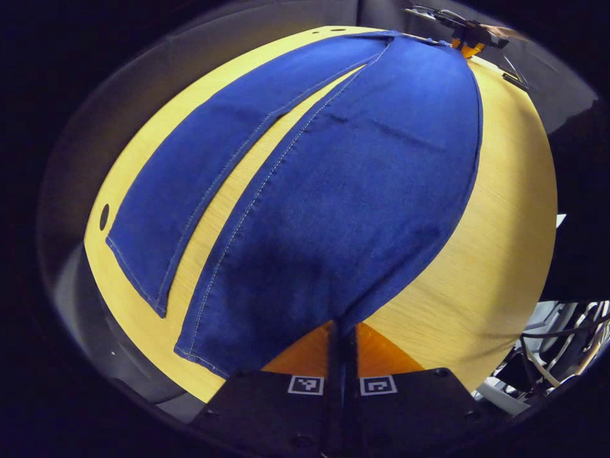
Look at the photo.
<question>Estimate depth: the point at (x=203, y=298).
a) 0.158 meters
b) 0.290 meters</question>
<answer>a)</answer>
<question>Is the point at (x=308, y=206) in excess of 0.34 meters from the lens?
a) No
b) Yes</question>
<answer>a)</answer>
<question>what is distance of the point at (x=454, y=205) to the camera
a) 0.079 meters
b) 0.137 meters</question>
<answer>b)</answer>
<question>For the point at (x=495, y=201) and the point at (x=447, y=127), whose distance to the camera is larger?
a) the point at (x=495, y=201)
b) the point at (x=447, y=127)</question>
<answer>b)</answer>
